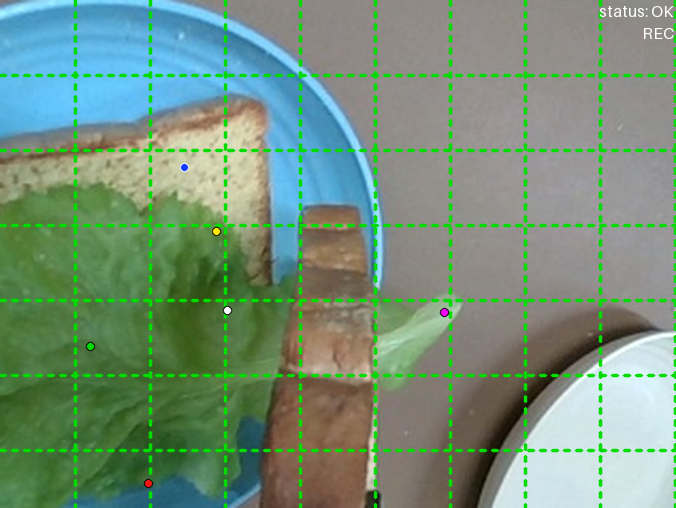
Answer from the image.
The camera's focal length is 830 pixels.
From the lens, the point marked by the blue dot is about 27.8 cm away.
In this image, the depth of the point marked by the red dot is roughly 30.2 cm.
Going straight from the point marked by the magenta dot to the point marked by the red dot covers 12.3 cm.
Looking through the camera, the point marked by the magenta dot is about 28.6 cm away.
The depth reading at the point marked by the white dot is 27.9 cm.
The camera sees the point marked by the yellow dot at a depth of 28.5 cm.
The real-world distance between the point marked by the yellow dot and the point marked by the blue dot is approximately 2.4 cm.
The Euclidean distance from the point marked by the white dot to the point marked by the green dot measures 4.5 cm.
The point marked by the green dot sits 26.0 cm from the camera.
